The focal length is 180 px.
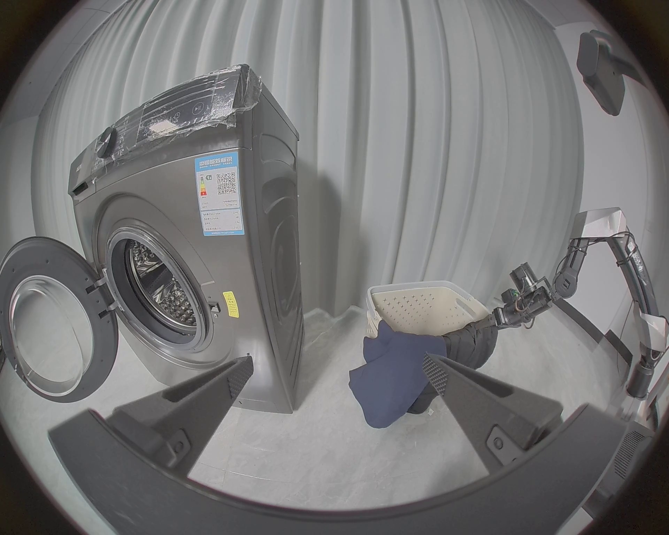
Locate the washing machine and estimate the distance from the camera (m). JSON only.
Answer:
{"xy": [273, 230], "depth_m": 0.326}

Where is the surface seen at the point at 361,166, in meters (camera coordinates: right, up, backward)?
(0.114, 0.428, -0.701)

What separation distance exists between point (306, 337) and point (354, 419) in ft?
1.413

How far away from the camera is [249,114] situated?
174mm

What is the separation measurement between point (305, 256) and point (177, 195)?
63.7 cm

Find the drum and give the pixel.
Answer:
[161,293]

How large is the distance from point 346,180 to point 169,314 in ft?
2.517

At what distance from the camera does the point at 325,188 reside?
0.724m

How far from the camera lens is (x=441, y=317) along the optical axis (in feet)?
2.175

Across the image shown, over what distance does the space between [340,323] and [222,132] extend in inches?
35.65

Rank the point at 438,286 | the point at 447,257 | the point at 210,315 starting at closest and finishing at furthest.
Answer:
1. the point at 210,315
2. the point at 438,286
3. the point at 447,257

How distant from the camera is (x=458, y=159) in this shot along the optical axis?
0.670m

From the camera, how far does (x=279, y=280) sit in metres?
0.380

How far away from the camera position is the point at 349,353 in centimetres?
75.2

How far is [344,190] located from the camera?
26.53 inches

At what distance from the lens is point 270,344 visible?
1.083 ft

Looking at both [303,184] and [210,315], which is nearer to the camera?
[210,315]

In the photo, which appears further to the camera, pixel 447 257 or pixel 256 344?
pixel 447 257

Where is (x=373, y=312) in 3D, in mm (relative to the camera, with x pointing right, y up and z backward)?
(110, -127, -489)
